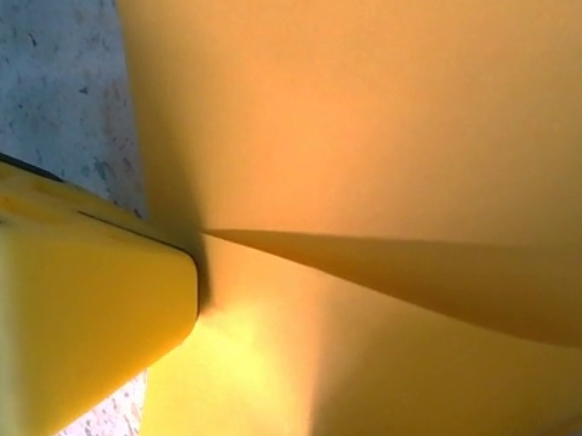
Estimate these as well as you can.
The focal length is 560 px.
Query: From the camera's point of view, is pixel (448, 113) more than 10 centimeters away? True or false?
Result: False.
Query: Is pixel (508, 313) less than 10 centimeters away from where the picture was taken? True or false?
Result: True.
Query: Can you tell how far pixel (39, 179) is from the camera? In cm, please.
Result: Approximately 10.7 centimeters.
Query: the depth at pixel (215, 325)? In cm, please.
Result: Approximately 10.1 centimeters.
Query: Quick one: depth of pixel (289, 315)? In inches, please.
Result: Approximately 3.5 inches.
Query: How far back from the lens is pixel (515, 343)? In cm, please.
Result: Approximately 6.4 centimeters.
